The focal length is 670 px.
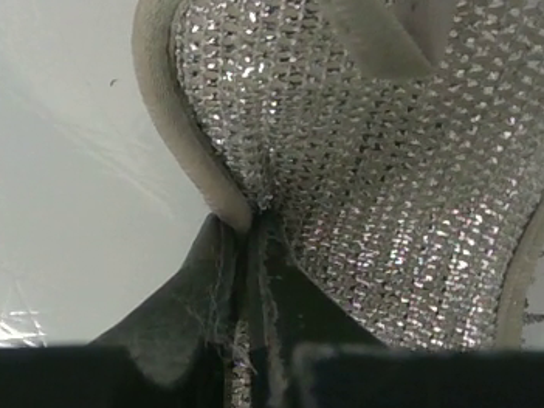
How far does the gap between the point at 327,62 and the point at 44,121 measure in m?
0.071

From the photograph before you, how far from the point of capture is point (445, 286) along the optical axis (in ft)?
0.469

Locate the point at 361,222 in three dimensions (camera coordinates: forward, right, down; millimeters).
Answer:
(136, 18, 3)

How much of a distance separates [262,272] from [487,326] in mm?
65

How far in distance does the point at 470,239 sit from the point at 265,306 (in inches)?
2.39

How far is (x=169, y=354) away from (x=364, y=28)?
0.204ft

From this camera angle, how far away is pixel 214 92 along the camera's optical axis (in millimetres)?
123

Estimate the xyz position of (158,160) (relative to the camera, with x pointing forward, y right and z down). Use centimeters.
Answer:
(15.5, -2.6, -1.0)

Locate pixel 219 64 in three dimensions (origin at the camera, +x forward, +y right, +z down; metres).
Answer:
(0.120, -0.010, -0.025)

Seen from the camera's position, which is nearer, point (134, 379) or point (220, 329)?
point (134, 379)

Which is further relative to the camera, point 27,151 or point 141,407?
point 27,151

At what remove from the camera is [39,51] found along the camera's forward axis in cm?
14.8

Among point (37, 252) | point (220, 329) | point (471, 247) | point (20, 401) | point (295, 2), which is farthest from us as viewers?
point (37, 252)

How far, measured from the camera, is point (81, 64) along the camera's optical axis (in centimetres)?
14.9

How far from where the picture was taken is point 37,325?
17.0 cm

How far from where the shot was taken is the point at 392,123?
0.125 meters

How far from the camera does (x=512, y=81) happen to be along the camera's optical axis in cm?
12.1

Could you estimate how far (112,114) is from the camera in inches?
5.98

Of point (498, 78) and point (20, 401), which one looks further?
point (498, 78)

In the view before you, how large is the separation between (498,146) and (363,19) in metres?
0.039

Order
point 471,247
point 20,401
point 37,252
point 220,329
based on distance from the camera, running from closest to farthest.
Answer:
point 20,401 < point 220,329 < point 471,247 < point 37,252

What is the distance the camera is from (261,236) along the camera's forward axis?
5.02 inches

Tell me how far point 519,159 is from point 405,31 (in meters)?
0.035
